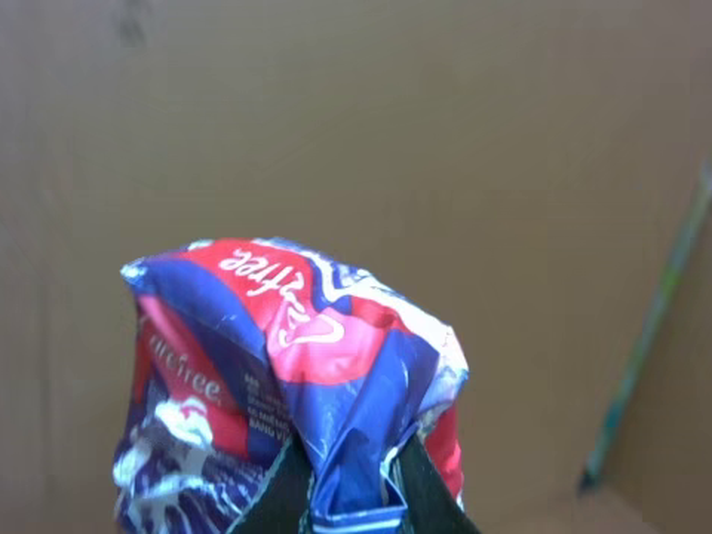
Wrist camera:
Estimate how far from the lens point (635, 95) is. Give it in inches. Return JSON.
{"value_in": 18.9}

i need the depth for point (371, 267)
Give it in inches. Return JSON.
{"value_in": 16.5}

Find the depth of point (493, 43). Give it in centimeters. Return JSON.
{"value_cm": 39.1}

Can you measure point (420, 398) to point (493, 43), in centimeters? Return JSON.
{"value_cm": 37.9}

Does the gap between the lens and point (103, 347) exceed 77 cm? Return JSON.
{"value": false}

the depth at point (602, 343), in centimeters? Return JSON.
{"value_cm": 61.0}

